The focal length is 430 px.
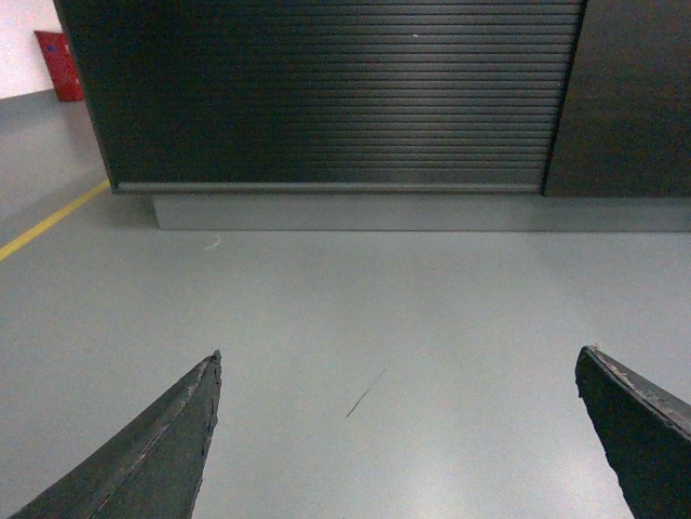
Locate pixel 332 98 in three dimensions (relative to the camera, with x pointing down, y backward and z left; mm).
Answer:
(-477, -1224, 64)

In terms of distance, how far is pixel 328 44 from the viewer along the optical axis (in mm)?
1155

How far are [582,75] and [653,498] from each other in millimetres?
1332

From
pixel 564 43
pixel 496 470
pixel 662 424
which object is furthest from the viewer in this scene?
pixel 564 43

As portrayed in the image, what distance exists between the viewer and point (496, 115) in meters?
1.22

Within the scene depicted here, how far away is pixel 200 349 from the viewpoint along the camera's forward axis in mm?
997

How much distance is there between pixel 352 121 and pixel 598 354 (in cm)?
124.2

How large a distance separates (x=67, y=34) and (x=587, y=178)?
149.7 cm

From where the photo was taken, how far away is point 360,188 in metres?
1.35

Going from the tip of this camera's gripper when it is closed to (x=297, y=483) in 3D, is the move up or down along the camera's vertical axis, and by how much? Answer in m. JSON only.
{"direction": "down", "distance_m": 0.335}

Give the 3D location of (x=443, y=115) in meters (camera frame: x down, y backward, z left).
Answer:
(-0.432, -1.228, -0.251)

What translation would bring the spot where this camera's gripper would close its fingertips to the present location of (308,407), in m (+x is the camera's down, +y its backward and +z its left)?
(0.252, -0.755, 0.100)

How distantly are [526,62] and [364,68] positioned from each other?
431 mm

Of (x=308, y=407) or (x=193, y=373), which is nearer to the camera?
(x=193, y=373)

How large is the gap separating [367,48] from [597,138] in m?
0.70

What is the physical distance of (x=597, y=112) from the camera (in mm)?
1199

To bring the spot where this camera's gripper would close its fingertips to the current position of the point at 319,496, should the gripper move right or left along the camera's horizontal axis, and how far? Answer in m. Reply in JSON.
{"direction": "left", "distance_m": 0.066}

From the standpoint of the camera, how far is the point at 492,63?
1.16 metres

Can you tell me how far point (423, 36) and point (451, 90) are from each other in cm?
15.8

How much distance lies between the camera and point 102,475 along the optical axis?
6.7cm

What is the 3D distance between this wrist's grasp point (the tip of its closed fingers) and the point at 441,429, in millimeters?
776

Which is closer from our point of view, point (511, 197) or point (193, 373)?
point (193, 373)

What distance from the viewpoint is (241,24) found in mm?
1139

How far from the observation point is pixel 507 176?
130.3cm

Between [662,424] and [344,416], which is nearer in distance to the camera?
[662,424]

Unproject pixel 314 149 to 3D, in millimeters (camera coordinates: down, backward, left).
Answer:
(-353, -1298, 119)

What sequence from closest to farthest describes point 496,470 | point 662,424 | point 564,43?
1. point 662,424
2. point 496,470
3. point 564,43
